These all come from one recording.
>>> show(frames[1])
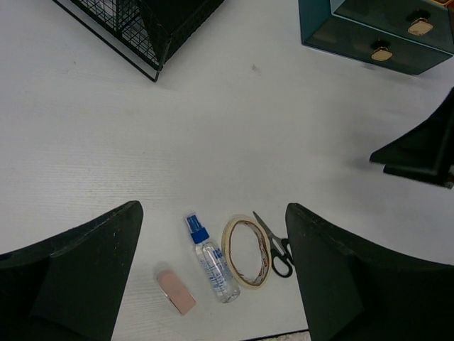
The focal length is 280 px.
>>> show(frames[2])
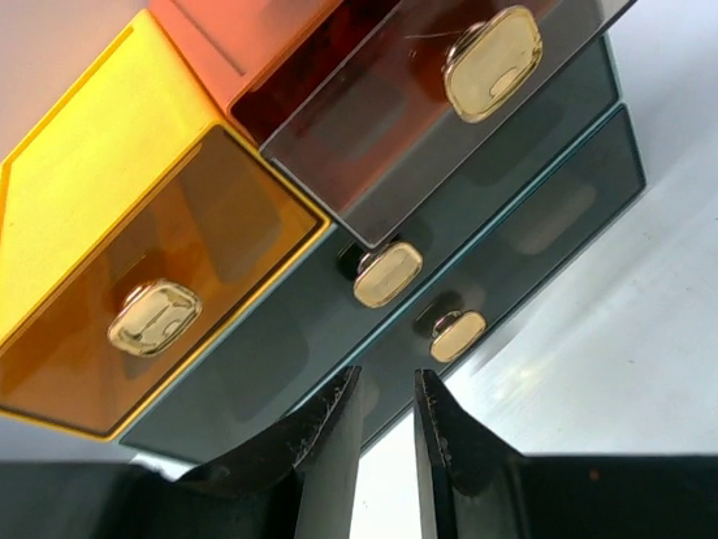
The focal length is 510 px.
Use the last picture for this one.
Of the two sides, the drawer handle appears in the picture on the left.
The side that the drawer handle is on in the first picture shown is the right.
